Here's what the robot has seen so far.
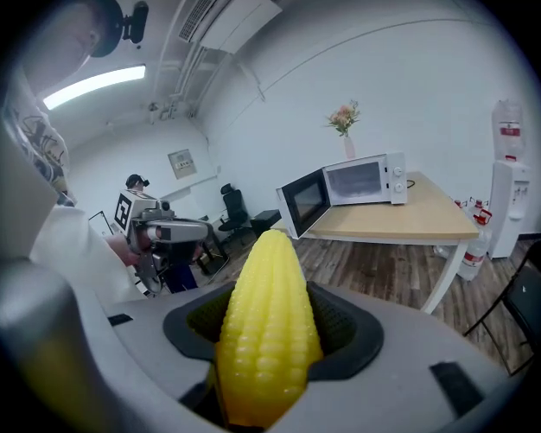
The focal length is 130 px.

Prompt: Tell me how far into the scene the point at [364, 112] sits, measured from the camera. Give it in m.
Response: Depth: 0.86 metres.

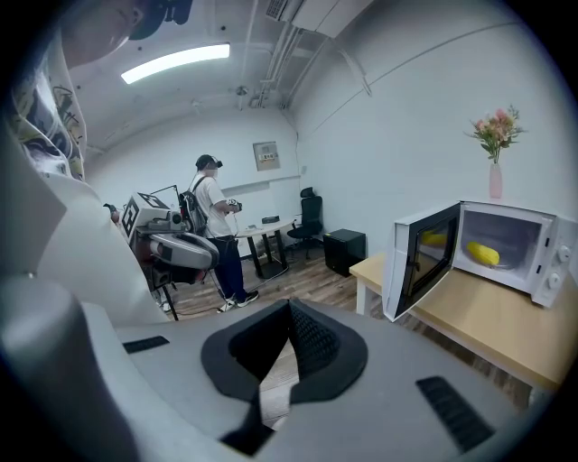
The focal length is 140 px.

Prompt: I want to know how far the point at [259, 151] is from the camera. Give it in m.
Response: Approximately 2.37 metres.

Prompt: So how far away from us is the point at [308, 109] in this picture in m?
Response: The camera is 1.87 metres from the point at [308, 109].

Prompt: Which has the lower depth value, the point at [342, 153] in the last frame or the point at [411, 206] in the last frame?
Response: The point at [411, 206] in the last frame, by the look of it.

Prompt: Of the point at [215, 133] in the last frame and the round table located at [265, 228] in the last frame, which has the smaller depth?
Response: The round table located at [265, 228] in the last frame is nearer.

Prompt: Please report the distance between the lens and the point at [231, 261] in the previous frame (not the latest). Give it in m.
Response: Approximately 2.06 metres.

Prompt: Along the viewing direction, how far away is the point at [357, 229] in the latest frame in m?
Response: Somewhere near 1.76 metres.

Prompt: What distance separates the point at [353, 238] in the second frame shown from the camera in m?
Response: That's 1.54 metres.

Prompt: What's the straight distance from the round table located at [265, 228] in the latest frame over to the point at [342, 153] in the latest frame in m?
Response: I get 1.44 metres.

